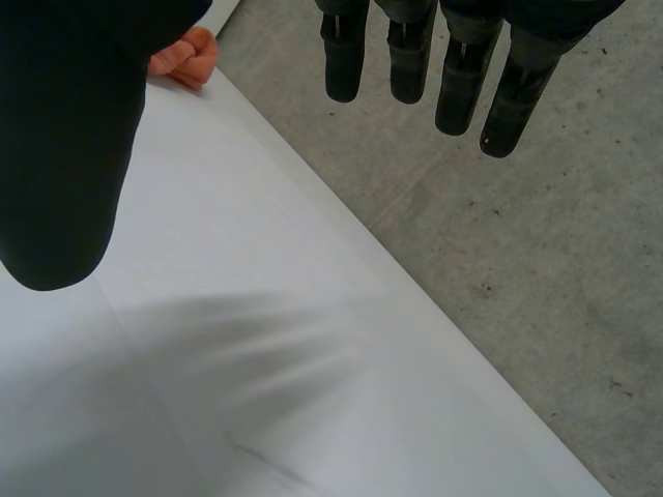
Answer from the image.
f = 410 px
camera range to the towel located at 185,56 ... 50.2 cm.
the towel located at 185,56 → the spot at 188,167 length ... 21.8 cm.
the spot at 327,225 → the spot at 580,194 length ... 36.3 cm.
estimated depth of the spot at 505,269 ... 61.6 cm.
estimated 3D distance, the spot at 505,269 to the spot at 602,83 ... 29.4 cm.
